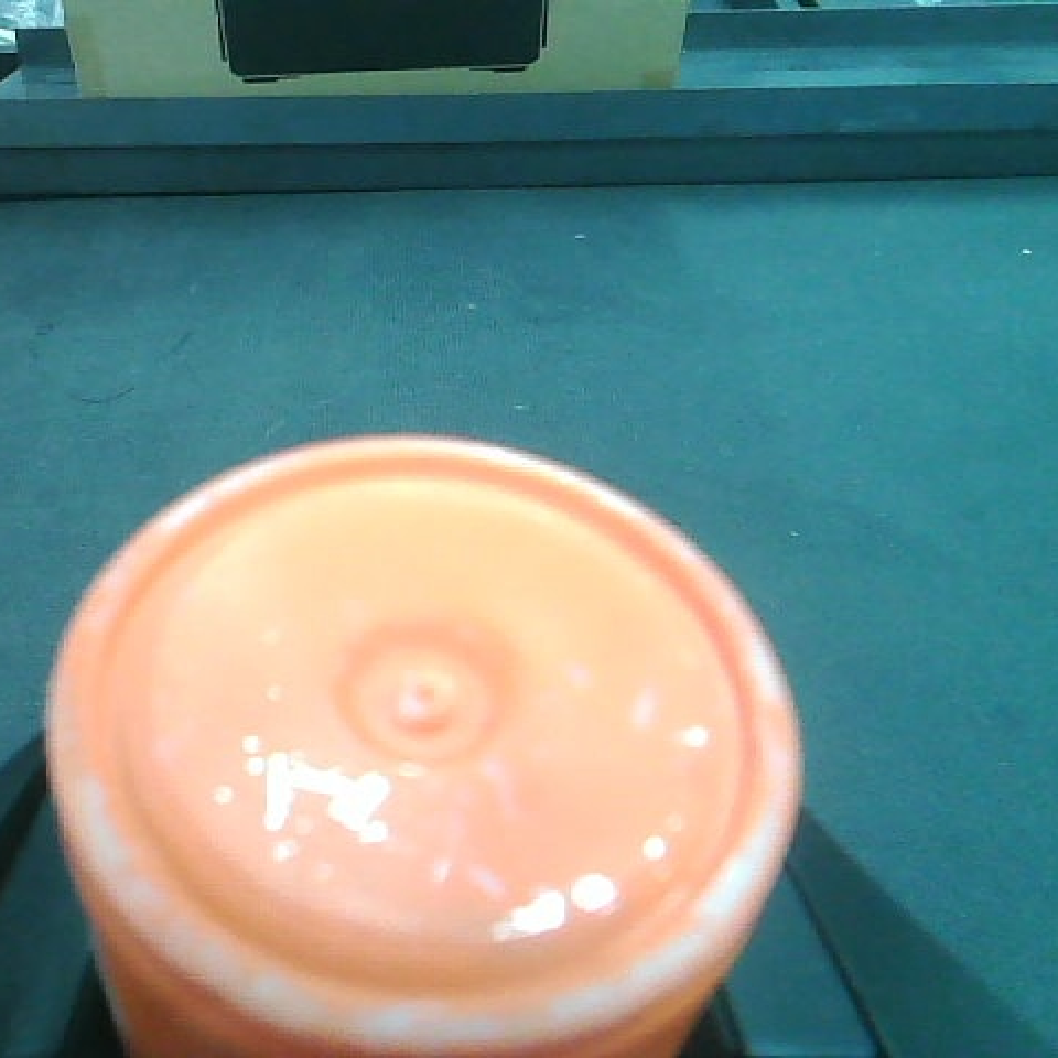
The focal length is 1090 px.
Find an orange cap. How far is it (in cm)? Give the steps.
Pixel: (426, 759)
Edges: (49, 746), (796, 746)
Size in pixels = 796 - 49 = 747 px
True size ≈ 5.6 cm
Distance from the camera = focal length * true size / size in pixels = 1090 * 5.6 / 747 = 8.2 cm
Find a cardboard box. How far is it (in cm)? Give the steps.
Pixel: (142, 49)
Edges: (73, 48), (679, 48)
Size in pixels = 679 - 73 = 606 px
True size ≈ 46.3 cm
Distance from the camera = focal length * true size / size in pixels = 1090 * 46.3 / 606 = 83.3 cm
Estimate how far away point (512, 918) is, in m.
0.072
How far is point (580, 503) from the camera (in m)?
0.097
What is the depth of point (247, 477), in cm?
10.0
